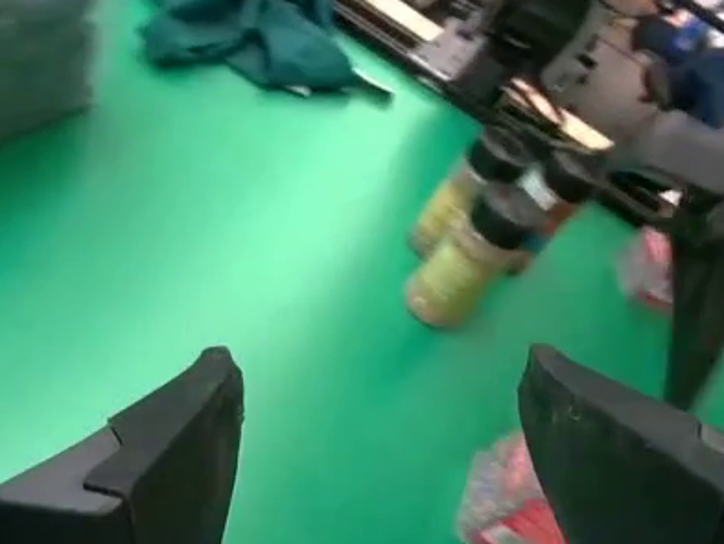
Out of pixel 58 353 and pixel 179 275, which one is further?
pixel 179 275

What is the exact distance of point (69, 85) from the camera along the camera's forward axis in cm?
39.0

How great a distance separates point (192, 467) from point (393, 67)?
0.670 m

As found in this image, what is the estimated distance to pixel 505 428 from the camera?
40.0cm

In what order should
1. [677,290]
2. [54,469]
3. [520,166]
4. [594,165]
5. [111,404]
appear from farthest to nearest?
[594,165] → [520,166] → [111,404] → [677,290] → [54,469]

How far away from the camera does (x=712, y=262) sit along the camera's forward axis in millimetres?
211

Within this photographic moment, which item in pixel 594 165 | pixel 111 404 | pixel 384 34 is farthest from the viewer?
pixel 384 34

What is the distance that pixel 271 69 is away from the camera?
54.1 centimetres

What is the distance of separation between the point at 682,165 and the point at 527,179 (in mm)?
289

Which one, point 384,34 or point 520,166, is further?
point 384,34

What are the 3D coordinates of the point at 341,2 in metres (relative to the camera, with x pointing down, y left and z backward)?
(-0.324, 0.026, -0.718)

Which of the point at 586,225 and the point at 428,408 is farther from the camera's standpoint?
the point at 586,225

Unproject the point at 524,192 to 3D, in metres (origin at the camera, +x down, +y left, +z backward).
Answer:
(-0.051, -0.103, -0.389)

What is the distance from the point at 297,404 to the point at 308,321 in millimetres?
63

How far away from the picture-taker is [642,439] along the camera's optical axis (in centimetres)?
7.2

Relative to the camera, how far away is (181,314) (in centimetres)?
34.4

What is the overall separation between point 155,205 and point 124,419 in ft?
1.122

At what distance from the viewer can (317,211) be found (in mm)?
461

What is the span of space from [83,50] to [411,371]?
301 mm

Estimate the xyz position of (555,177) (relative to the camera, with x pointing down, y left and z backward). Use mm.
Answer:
(-70, -144, -456)

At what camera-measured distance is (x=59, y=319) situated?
308mm

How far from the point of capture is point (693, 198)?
203 mm

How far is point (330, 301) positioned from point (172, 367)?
122 mm
